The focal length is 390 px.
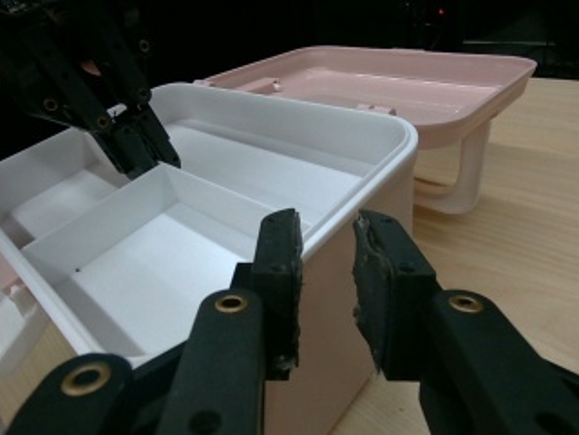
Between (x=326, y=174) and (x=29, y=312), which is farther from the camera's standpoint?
(x=326, y=174)

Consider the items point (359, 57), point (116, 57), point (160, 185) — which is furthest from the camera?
point (359, 57)

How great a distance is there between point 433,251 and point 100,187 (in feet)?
0.767

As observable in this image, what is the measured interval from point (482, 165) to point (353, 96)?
0.123 metres

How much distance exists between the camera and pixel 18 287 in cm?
14.7

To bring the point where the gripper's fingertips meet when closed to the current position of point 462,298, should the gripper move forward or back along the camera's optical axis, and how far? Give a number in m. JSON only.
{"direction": "back", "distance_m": 0.042}

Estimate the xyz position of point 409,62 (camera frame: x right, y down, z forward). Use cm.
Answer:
(10.3, -13.2, 33.3)

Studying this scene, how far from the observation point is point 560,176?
325 millimetres

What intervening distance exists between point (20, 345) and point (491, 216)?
12.12 inches

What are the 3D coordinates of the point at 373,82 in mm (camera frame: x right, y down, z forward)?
(74, -119, 347)

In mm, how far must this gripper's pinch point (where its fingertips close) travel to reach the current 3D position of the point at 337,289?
44

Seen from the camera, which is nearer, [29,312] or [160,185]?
[29,312]

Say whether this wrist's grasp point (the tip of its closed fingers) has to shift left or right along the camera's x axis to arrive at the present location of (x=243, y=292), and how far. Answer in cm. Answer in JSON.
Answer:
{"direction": "left", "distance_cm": 1.8}

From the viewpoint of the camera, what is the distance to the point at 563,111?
15.84 inches

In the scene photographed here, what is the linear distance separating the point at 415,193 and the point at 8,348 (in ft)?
0.869

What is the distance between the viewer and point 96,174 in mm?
262

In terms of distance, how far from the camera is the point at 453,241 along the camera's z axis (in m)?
0.292

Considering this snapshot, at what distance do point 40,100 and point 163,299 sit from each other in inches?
3.94

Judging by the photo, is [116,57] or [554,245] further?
[554,245]

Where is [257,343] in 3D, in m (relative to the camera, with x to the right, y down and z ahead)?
(-0.005, 0.019, 0.060)

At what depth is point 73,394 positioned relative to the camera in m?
0.054

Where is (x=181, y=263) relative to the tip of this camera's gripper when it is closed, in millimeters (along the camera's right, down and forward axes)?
(-59, 15, 67)

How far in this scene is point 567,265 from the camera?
0.839 feet

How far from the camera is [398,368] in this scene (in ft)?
0.252

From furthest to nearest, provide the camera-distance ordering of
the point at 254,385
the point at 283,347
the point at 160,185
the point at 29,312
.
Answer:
the point at 160,185, the point at 29,312, the point at 283,347, the point at 254,385

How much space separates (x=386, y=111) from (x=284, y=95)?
112 millimetres

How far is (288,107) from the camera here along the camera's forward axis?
0.225 m
